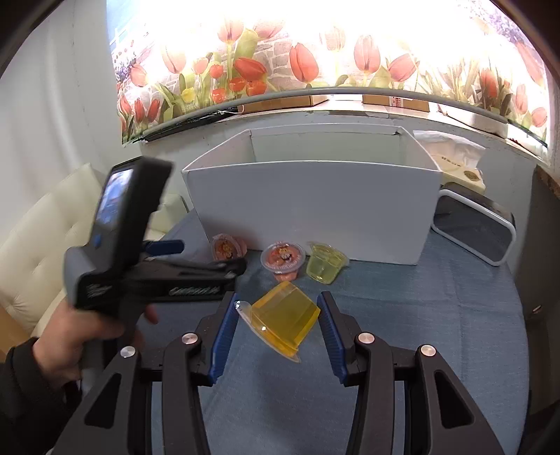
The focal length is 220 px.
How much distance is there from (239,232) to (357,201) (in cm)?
15.1

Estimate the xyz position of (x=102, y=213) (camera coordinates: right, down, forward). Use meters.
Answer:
(-0.133, -0.022, 0.124)

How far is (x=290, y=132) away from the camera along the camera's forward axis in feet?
1.165

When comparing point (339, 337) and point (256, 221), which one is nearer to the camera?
point (339, 337)

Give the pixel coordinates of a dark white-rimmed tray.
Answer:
(476,229)

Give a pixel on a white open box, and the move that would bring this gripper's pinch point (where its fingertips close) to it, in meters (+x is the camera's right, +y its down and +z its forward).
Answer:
[315, 203], offset (0.038, -0.075, 0.080)

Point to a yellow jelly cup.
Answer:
(284, 320)

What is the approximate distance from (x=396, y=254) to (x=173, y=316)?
0.265 metres

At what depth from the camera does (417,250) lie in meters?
0.203

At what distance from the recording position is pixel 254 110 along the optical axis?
546mm

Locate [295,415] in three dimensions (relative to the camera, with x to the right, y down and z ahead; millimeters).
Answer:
(15, 136, 128)

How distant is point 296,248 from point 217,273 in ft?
0.321

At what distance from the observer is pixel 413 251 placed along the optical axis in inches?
8.09

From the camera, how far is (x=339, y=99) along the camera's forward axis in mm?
604

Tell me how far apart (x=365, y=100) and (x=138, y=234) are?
26.64 inches

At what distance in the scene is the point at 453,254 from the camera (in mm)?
212

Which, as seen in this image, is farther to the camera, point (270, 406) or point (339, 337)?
point (270, 406)

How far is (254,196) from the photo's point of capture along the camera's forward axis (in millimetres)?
227

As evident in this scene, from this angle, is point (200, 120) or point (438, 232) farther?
point (200, 120)

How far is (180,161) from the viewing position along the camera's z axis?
707 mm

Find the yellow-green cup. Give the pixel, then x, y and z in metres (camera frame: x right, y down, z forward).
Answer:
(326, 263), at (0.051, 0.021, 0.216)
